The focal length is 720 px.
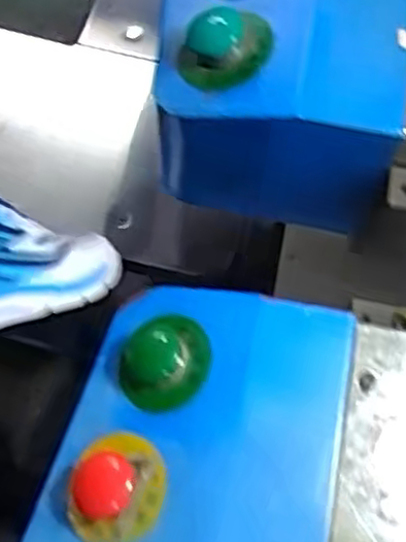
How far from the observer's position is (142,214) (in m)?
0.746

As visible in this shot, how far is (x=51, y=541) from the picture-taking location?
417 mm

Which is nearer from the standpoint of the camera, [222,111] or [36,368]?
[222,111]

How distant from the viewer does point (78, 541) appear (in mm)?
412

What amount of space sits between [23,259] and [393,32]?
29.4 cm

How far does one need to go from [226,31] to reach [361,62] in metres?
0.080

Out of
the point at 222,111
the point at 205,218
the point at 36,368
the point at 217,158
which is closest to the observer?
the point at 222,111

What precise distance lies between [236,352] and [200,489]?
7.8 cm

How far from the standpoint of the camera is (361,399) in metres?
0.419

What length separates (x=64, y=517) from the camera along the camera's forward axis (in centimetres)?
41.9

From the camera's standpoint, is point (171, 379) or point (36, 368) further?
point (36, 368)

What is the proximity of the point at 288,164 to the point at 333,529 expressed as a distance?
20.5 cm

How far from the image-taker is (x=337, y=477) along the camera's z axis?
15.84 inches

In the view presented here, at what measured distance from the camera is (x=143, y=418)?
0.430 meters

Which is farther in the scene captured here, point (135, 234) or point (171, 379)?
point (135, 234)

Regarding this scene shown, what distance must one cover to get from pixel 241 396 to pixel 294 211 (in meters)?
0.140

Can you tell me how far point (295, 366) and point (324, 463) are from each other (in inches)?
2.14

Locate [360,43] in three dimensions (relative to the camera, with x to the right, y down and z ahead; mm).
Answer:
(91, -131, 403)

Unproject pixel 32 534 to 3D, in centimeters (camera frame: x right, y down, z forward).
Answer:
(-9.5, 14.6, 42.5)

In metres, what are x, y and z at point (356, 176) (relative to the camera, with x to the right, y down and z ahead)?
(0.094, -0.058, 0.438)

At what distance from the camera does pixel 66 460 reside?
43.4 centimetres

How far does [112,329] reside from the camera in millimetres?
456

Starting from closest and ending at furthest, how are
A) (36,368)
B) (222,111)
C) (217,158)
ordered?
(222,111) < (217,158) < (36,368)
